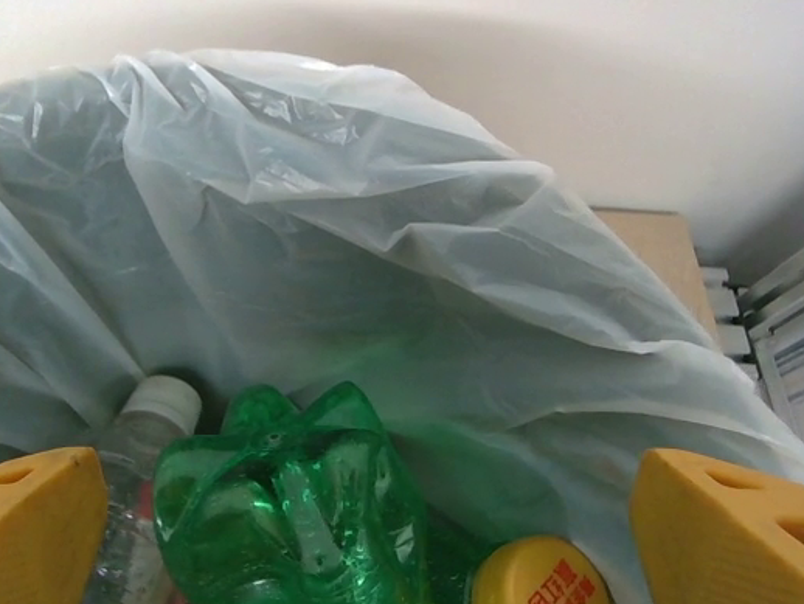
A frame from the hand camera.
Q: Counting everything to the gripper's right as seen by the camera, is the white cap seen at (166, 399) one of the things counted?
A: no
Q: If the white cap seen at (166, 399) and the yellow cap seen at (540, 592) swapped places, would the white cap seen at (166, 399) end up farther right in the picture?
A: yes
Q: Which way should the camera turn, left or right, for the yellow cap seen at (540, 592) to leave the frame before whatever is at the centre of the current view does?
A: left
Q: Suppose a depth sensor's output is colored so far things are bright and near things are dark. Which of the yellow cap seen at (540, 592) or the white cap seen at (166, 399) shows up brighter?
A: the white cap
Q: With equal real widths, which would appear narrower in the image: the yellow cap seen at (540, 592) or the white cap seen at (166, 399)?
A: the white cap
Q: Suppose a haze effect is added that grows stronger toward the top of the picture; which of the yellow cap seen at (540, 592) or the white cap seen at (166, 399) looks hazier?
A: the white cap
